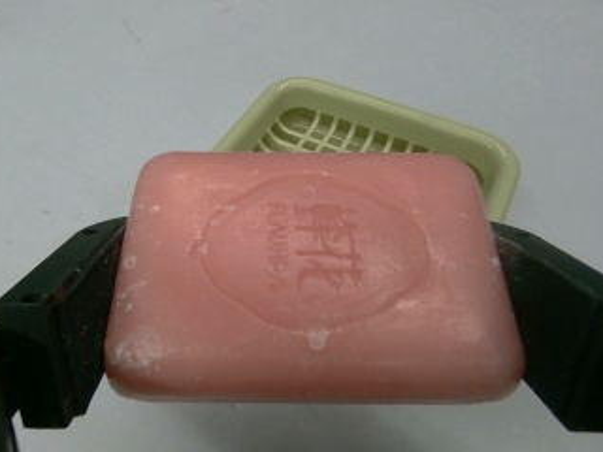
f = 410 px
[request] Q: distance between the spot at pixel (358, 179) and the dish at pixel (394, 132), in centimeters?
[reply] Roughly 12.4 cm.
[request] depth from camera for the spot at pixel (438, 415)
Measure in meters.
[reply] That's 0.153 m.
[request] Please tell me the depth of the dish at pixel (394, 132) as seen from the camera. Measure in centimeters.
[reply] Around 20.1 cm.
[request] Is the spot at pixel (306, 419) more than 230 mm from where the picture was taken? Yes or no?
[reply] no
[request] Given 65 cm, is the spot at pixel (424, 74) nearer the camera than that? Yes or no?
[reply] yes
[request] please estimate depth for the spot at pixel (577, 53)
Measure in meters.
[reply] Close to 0.272 m.
